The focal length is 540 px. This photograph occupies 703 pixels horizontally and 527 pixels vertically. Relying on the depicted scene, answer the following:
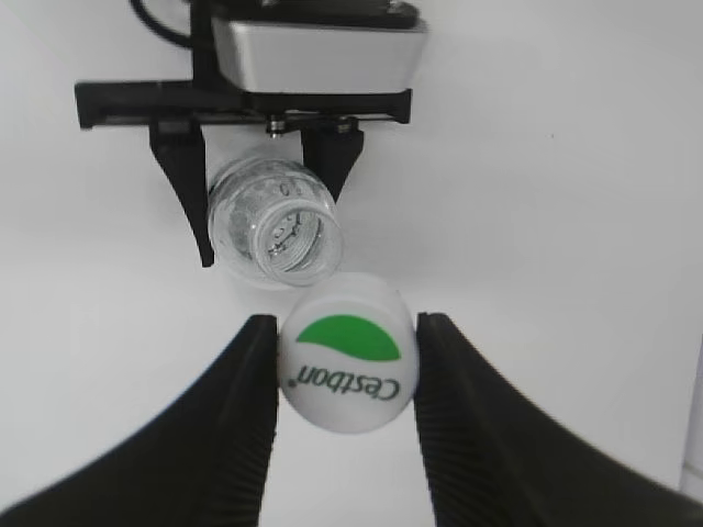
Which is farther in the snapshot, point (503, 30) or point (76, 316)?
point (503, 30)

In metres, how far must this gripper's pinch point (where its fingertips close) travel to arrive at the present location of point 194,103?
0.172

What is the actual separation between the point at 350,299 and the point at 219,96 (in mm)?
169

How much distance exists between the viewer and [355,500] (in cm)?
39.8

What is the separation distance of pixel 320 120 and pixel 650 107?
293 mm

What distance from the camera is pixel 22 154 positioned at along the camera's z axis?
314 mm

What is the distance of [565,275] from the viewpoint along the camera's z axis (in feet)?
1.381

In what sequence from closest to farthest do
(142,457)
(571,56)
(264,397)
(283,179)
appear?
(142,457) → (264,397) → (283,179) → (571,56)

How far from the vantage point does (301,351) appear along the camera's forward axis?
111 millimetres

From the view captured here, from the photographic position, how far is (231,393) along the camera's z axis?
86 mm

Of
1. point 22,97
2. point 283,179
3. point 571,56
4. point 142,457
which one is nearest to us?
point 142,457

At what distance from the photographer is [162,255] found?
34.1 centimetres

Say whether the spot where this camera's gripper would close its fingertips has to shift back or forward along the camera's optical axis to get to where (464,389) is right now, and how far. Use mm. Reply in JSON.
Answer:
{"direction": "back", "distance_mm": 35}

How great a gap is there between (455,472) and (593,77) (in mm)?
390

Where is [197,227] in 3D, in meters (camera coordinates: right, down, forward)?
(-0.079, -0.008, 0.272)

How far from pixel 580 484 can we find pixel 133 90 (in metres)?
0.251

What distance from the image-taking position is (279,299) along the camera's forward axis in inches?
14.38

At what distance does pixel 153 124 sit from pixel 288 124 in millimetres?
62

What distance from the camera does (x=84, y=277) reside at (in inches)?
13.05

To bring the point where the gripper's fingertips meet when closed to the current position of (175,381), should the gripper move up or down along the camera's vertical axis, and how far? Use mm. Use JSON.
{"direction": "down", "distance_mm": 65}

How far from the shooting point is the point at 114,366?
343 mm

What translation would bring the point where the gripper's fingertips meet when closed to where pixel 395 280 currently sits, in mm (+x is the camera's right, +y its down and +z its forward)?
(31, 2, 265)

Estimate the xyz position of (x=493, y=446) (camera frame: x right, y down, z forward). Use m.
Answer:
(0.018, 0.027, 0.071)

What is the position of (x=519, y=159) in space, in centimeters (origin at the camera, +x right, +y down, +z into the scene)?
(12.1, -6.1, 39.8)

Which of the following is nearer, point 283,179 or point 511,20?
point 283,179

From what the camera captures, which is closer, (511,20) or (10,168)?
(10,168)

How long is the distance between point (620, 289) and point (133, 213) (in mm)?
368
